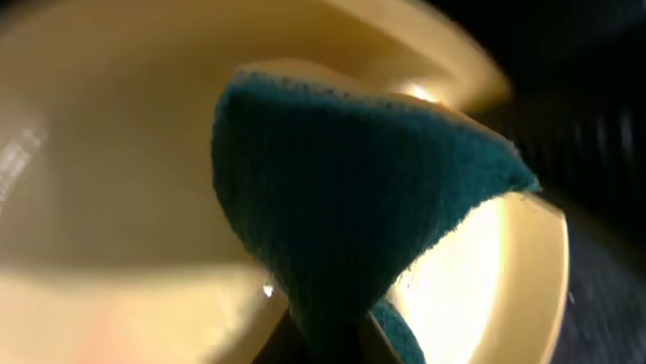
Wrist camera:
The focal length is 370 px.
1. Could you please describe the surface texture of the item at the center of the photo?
It looks soft and slightly fuzzy, like cloth.
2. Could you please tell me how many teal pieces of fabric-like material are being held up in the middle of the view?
There is one teal piece in the middle of the view.
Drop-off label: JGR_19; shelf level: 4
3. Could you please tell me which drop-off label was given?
The drop-off label is JGR_19.
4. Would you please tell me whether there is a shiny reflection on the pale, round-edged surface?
Yes, bright reflections are visible on the pale surface.
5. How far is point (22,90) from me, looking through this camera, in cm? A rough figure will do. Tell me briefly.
The depth at point (22,90) is 9 centimeters.
